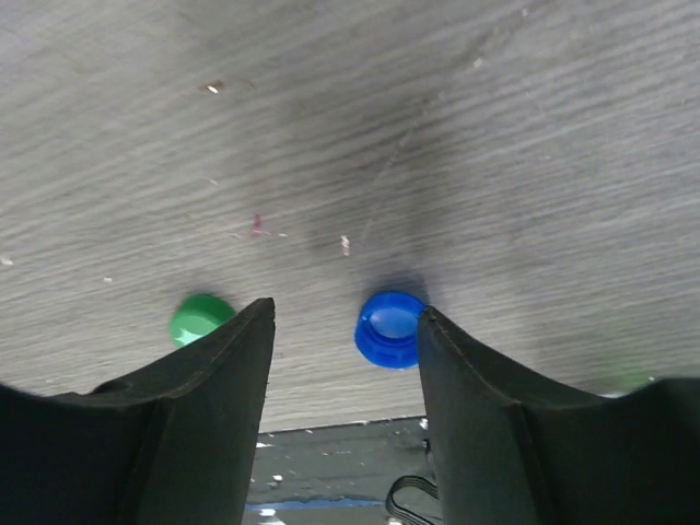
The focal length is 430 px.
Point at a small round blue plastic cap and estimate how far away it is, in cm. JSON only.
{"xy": [387, 322], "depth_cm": 16.9}
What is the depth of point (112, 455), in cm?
5.4
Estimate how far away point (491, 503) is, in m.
0.07
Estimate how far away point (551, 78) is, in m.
0.12
